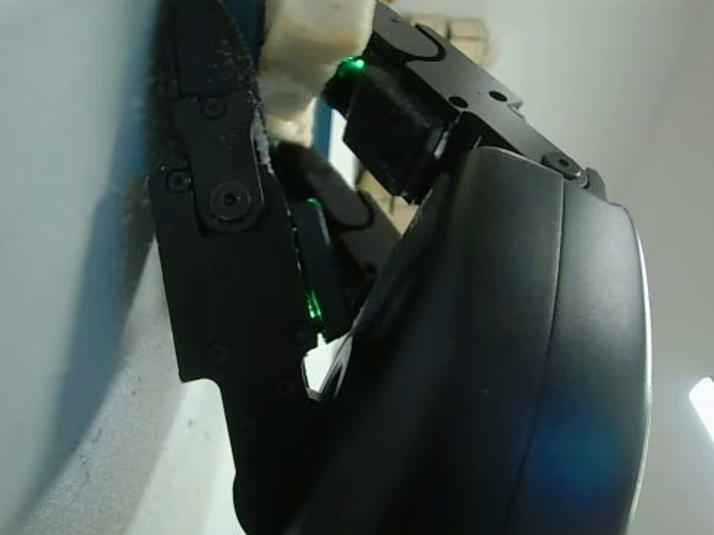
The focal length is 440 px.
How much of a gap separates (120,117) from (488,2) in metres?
3.527

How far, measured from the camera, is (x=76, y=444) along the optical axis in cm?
7.8

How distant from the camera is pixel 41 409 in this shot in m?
0.067

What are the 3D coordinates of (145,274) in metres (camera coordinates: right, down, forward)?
(-0.046, 0.002, 0.094)

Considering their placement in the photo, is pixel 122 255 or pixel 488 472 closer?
pixel 488 472

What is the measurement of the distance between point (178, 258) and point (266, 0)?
0.071m

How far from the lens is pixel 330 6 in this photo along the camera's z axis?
98 mm

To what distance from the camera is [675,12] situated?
104.80 inches

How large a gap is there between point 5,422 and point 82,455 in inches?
0.96

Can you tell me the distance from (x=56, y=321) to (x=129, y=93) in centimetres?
4.2

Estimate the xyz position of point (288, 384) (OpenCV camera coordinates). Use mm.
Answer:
(-11, 19, 73)

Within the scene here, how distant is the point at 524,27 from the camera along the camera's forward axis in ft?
9.885

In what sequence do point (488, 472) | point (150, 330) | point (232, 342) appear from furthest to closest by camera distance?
point (150, 330)
point (232, 342)
point (488, 472)

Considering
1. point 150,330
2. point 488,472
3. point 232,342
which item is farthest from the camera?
point 150,330

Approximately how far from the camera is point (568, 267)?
0.207 feet

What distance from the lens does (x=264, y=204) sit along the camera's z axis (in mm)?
78

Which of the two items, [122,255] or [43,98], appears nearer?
[43,98]

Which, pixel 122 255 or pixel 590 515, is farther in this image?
pixel 122 255

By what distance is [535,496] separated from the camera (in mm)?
53

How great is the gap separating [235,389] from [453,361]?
3.7 cm

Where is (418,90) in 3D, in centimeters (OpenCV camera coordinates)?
(1.3, -3.9, 9.5)

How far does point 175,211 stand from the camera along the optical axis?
7.5cm

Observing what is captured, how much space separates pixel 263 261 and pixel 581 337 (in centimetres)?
4.9
